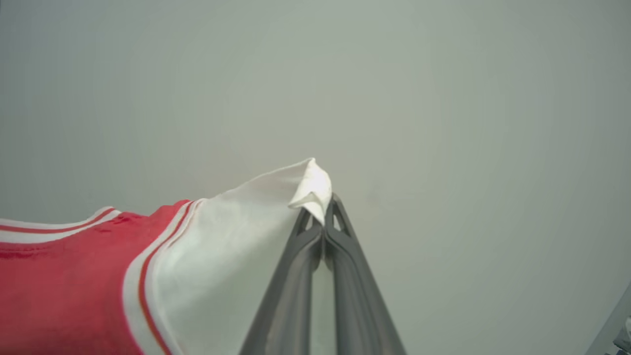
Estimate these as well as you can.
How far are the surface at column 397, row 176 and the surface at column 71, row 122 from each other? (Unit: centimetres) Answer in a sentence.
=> The surface at column 397, row 176 and the surface at column 71, row 122 are 56.9 centimeters apart.
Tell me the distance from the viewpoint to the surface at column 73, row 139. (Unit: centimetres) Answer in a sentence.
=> The camera sees the surface at column 73, row 139 at a depth of 42.2 centimeters.
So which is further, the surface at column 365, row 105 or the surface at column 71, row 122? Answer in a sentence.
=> Measured from the camera, the farther of the surface at column 365, row 105 and the surface at column 71, row 122 is the surface at column 71, row 122.
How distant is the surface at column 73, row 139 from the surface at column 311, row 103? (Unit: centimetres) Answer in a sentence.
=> Taking depth into account, the surface at column 311, row 103 and the surface at column 73, row 139 are 44.1 centimeters apart.
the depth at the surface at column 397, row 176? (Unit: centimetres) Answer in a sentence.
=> The distance between the camera and the surface at column 397, row 176 comes out to 34.3 centimeters.
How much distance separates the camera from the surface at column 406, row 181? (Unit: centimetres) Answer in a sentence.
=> Looking through the camera, the surface at column 406, row 181 is about 34.2 centimeters away.
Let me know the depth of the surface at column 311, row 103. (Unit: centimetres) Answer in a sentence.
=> From the look of it, the surface at column 311, row 103 is 34.9 centimeters from the camera.
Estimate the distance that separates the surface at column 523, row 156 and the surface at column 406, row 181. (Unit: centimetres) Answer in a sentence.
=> The distance of the surface at column 523, row 156 from the surface at column 406, row 181 is about 17.8 centimeters.
